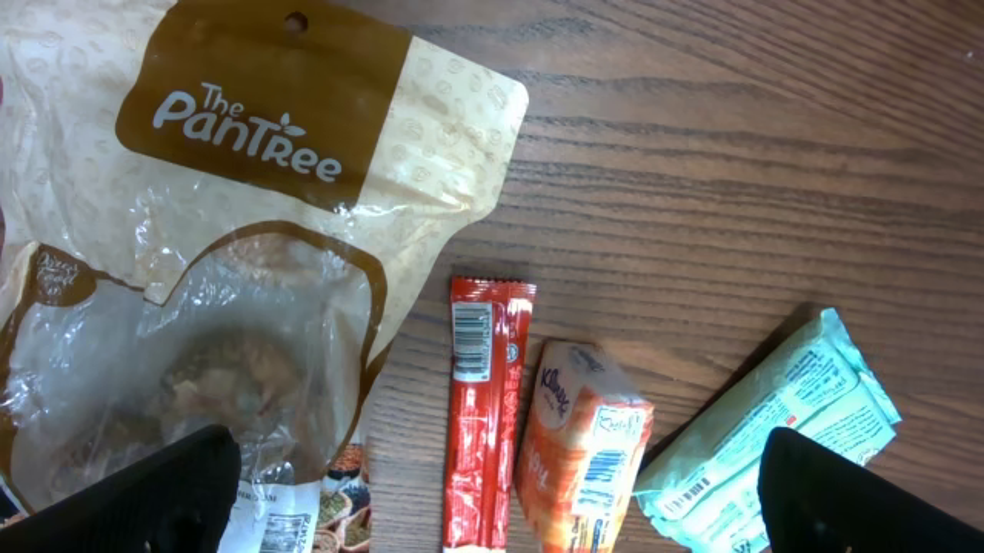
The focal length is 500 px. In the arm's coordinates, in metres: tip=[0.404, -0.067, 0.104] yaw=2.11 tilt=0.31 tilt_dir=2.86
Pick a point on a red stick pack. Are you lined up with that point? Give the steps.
Red stick pack: at (489, 301)
Going straight down, the gripper lands at: (427, 297)
Gap right in the image ≈ 0.024 m
Gap up in the image ≈ 0.000 m
Image right, in the arm's axes = (cos(yaw), sin(yaw)) = (cos(2.11), sin(2.11)) = (-0.513, 0.858)
Image up, in the arm's axes = (-sin(yaw), cos(yaw)) = (-0.858, -0.513)
Move = gap right × image right + gap up × image up = 0.024 × (-0.513, 0.858) + 0.000 × (-0.858, -0.513) = (-0.012, 0.021) m
New position = tip + move = (0.404, -0.067) + (-0.012, 0.021) = (0.392, -0.046) m
Length of the move = √((-0.012)² + 0.021²) = 0.024 m
Lined up (within 0.02 m)? 0.024 ≥ 0.02, so no
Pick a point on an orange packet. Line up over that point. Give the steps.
Orange packet: at (589, 423)
Going straight down, the gripper lands at: (427, 297)
Gap right in the image ≈ 0.050 m
Gap up in the image ≈ -0.033 m
Image right, in the arm's axes = (cos(yaw), sin(yaw)) = (cos(2.11), sin(2.11)) = (-0.513, 0.858)
Image up, in the arm's axes = (-sin(yaw), cos(yaw)) = (-0.858, -0.513)
Move = gap right × image right + gap up × image up = 0.050 × (-0.513, 0.858) + (-0.033) × (-0.858, -0.513) = (0.003, 0.060) m
New position = tip + move = (0.404, -0.067) + (0.003, 0.060) = (0.407, -0.007) m
Length of the move = √(0.003² + 0.060²) = 0.060 m
Already lined up (within 0.02 m)? 0.060 ≥ 0.02, so no
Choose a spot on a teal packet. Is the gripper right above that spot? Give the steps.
Teal packet: at (811, 390)
Going straight down, the gripper lands at: (427, 297)
Gap right in the image ≈ 0.169 m
Gap up in the image ≈ -0.048 m
Image right, in the arm's axes = (cos(yaw), sin(yaw)) = (cos(2.11), sin(2.11)) = (-0.513, 0.858)
Image up, in the arm's axes = (-sin(yaw), cos(yaw)) = (-0.858, -0.513)
Move = gap right × image right + gap up × image up = 0.169 × (-0.513, 0.858) + (-0.048) × (-0.858, -0.513) = (-0.046, 0.170) m
New position = tip + move = (0.404, -0.067) + (-0.046, 0.170) = (0.358, 0.103) m
Length of the move = √((-0.046)² + 0.170²) = 0.176 m
Lined up (within 0.02 m)? 0.176 ≥ 0.02, so no
